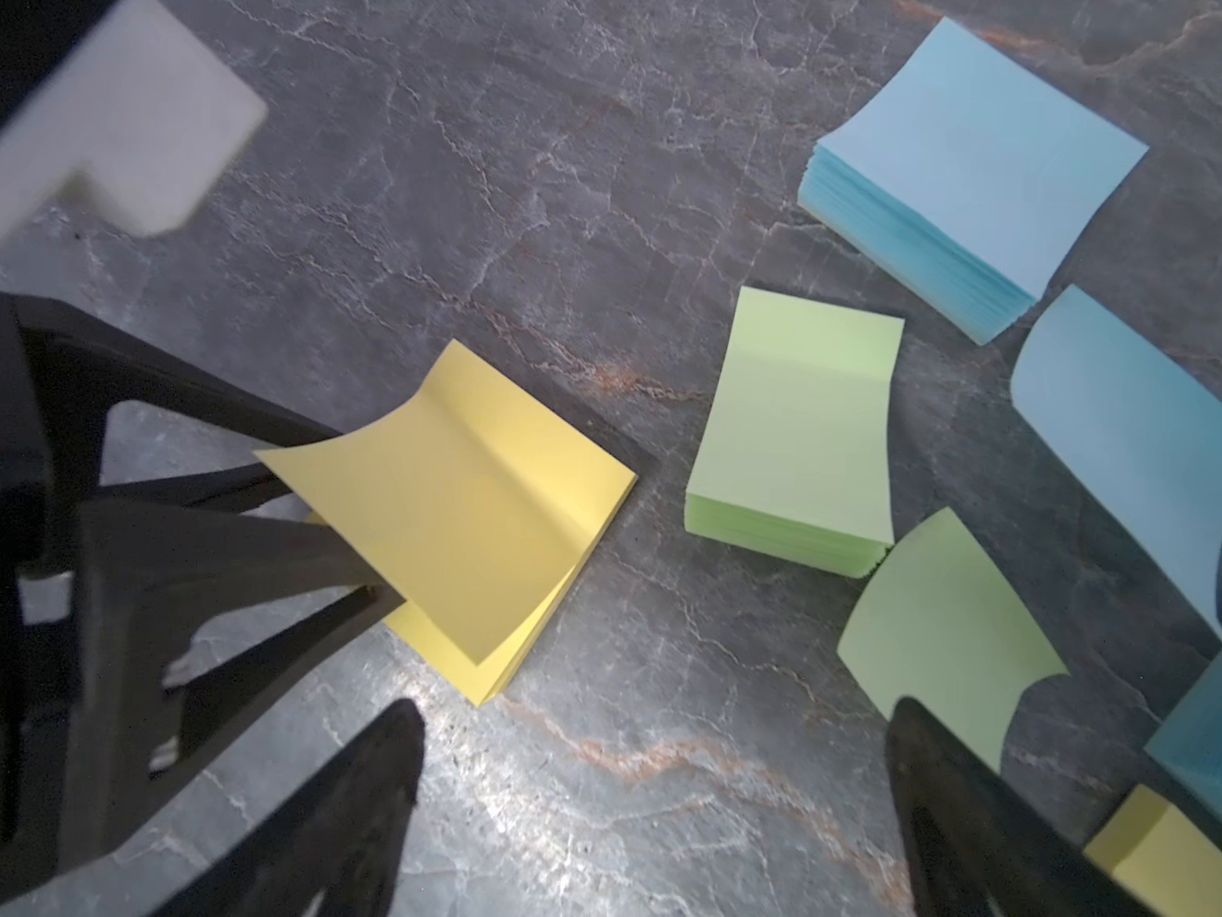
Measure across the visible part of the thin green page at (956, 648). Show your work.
Actual size ≈ 5.0 cm
Endpoints: (880, 709), (1019, 599)
Size in the image = sqrt((1019 - 880)^2 + (709 - 599)^2) = 177 px
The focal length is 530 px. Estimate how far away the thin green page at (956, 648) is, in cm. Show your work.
Depth = focal length * actual size / size in the image = 530 * 5.0 / 177 = 15.0 cm
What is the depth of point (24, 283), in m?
0.212
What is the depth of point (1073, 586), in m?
0.157
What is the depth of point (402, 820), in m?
0.089
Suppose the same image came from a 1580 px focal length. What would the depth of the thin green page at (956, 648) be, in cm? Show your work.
Depth = focal length * actual size / size in the image = 1580 * 5.0 / 177 = 44.6 cm
